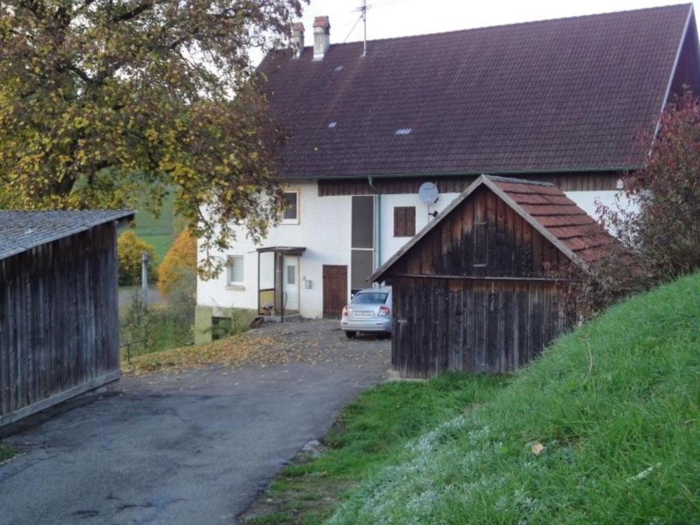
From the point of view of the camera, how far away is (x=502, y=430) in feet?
19.8

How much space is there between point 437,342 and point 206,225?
705cm

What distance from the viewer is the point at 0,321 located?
498 inches

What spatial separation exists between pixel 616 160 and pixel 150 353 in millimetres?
15623

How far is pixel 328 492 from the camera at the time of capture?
373 inches

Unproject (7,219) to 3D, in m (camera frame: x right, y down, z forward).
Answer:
(-5.65, -0.72, 14.50)

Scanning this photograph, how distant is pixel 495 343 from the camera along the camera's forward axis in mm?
15969

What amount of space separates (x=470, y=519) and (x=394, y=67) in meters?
30.4

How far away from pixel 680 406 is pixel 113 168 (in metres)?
17.3

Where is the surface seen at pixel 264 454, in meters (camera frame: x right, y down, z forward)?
(-1.11, 2.50, 11.44)

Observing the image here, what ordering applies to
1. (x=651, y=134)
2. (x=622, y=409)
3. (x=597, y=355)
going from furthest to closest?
(x=651, y=134), (x=597, y=355), (x=622, y=409)

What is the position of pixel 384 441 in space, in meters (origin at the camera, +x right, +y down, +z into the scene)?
(0.46, 2.37, 11.66)

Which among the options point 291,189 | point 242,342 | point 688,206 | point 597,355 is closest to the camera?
point 597,355

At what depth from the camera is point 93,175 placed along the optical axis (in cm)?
2017

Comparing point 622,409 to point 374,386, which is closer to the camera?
point 622,409

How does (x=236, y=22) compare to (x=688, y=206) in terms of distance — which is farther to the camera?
(x=236, y=22)

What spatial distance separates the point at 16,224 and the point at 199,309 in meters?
21.0

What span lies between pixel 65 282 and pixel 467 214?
7.04 m

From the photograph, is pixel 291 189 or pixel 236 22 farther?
pixel 291 189

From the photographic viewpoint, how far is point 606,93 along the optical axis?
91.9 feet

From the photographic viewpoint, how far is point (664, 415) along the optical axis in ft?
16.6

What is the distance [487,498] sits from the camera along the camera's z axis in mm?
4969

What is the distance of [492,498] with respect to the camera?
4.93m
